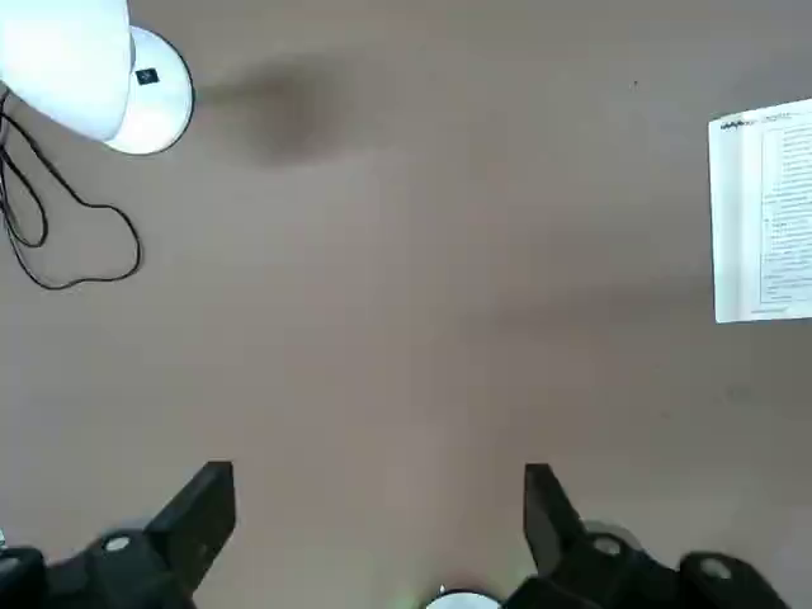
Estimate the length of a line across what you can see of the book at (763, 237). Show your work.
Real size ≈ 24.2 cm
Endpoints: (759, 110), (766, 319)
Size in pixels = √((766 − 759)² + (319 − 110)²) = 209 px
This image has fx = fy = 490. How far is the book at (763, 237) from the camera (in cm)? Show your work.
Depth = focal length × real size / size in pixels = 490 × 24.2 / 209 = 56.7 cm
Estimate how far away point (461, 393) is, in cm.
64.0
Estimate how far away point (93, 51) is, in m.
0.299
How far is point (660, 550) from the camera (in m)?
0.675
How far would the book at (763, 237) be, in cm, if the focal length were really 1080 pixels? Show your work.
Depth = focal length × real size / size in pixels = 1080 × 24.2 / 209 = 125.1 cm
